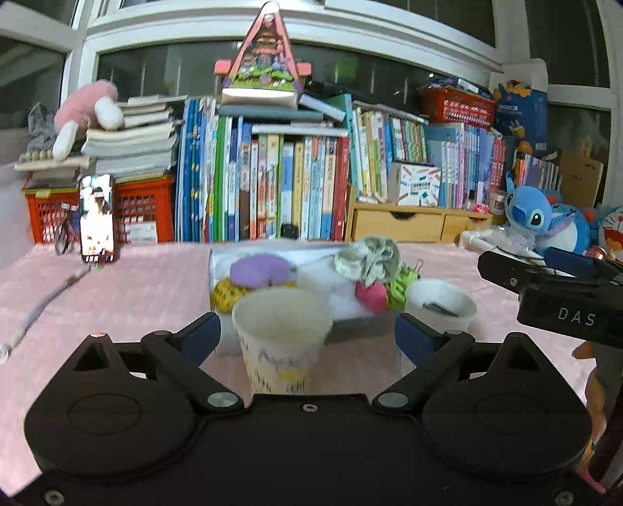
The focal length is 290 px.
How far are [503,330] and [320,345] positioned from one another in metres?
0.310

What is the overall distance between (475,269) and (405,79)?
2.151 feet

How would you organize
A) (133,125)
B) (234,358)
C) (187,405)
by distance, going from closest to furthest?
(187,405)
(234,358)
(133,125)

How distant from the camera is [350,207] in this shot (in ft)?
2.024

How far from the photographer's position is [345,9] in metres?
0.580

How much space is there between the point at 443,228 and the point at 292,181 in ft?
1.272

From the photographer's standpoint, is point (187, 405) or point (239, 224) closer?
point (187, 405)

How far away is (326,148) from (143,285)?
0.446 meters

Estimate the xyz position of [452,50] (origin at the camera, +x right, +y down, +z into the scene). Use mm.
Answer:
(440, -602, 667)

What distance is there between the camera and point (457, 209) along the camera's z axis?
68.9cm

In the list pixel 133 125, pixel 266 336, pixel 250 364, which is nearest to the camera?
pixel 250 364

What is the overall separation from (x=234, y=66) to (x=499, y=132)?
790 mm

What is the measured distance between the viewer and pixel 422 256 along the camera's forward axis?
58.4cm

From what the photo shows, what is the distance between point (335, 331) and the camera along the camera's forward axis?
0.993ft

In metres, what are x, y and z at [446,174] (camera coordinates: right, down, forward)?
(0.340, -0.175, 0.652)

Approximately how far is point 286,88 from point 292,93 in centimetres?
4.0

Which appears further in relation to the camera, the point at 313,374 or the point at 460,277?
the point at 460,277

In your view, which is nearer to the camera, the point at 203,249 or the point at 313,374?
the point at 313,374

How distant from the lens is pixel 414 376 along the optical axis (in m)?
0.068

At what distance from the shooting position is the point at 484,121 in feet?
2.144

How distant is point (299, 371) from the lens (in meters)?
0.201

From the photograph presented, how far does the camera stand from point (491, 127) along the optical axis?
666 millimetres

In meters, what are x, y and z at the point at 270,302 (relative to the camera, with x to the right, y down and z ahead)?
(-0.033, 0.048, 0.238)
